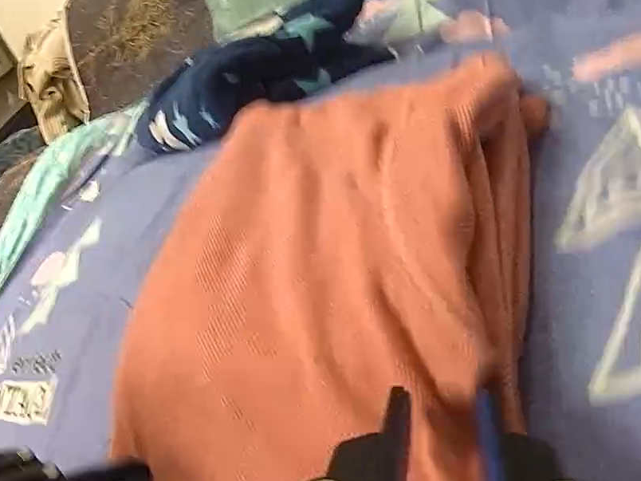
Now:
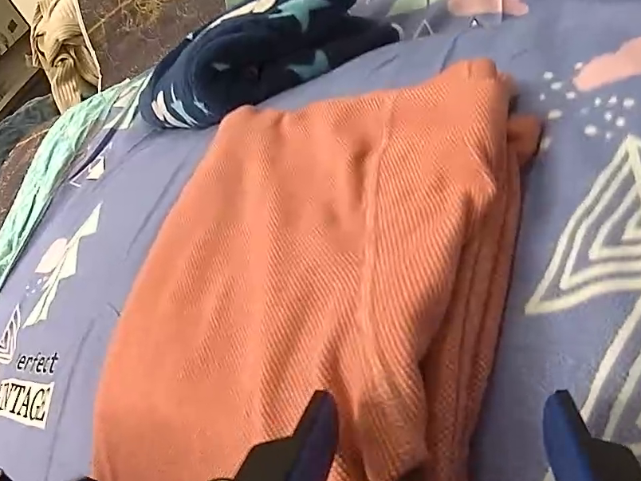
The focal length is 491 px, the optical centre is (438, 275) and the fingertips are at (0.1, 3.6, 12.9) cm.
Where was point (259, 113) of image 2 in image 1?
[276, 110]
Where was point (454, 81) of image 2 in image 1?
[469, 71]
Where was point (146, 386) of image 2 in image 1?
[169, 364]
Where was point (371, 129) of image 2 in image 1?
[391, 115]
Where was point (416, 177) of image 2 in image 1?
[438, 150]
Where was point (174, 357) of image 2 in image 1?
[200, 331]
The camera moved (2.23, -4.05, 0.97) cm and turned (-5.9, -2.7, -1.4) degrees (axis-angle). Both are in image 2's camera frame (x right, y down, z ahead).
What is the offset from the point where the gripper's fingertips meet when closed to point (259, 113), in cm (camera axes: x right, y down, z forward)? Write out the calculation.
In image 1: (276, 110)
Lens distortion: large, but it mostly cancels out here
With the camera's turn undone = (276, 110) rotated by (5.9, 2.7, 1.4) degrees = (300, 51)
Parallax in y = 51 - 113 = -62 px
Pixels from centre = 51 - 275 = -224 px
Depth = (focal length · move down - pixels from centre · move ahead) / parallax = (491 · (-4.05) - (-224) · 0.97) / (-62) = (-1988.55 - (-217.28)) / (-62) = -1771.27 / (-62) = 28.6 cm
Right of the camera ≈ -11.4 cm
Down from the camera ≈ -10.2 cm
From the fingertips = (right, down, depth) - fingertips = (-11.4, -10.2, 28.6) - (0.1, 3.6, 12.9) = (-11.5, -13.8, 15.7) cm
Between the fingers? no
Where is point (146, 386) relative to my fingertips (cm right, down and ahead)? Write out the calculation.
In image 1: (169, 364)
Lens distortion: too large to triangulate
Depth ≈ 18.6 cm
Right of the camera ≈ -13.0 cm
Down from the camera ≈ 5.0 cm
From the fingertips = (right, down, depth) - fingertips = (-13.0, 5.0, 18.6) - (0.1, 3.6, 12.9) = (-13.1, 1.4, 5.7) cm
Between the fingers? no
